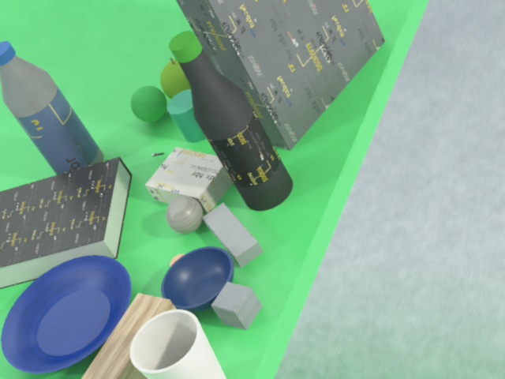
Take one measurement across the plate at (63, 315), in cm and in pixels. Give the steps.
Actual span ~ 16.3 cm
Endpoints: (8, 360), (124, 267)
Span in pixels = sqrt((124 - 8)**2 + (360 - 267)**2) = 149 px
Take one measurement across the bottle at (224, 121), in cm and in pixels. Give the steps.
Actual span ~ 5.9 cm
Endpoints: (203, 134), (251, 106)
Span in pixels = sqrt((251 - 203)**2 + (134 - 106)**2) = 56 px
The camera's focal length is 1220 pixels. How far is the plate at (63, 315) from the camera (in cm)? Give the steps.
Depth = focal length * actual span / span in pixels = 1220 * 16.3 / 149 = 133.5 cm
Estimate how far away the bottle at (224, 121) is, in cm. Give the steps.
Depth = focal length * actual span / span in pixels = 1220 * 5.9 / 56 = 128.5 cm
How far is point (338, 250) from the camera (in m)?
2.190
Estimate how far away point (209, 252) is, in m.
1.330
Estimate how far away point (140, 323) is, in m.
1.263
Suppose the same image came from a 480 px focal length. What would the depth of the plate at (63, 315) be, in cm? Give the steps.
Depth = focal length * actual span / span in pixels = 480 * 16.3 / 149 = 52.5 cm
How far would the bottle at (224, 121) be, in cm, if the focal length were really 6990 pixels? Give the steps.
Depth = focal length * actual span / span in pixels = 6990 * 5.9 / 56 = 736.4 cm
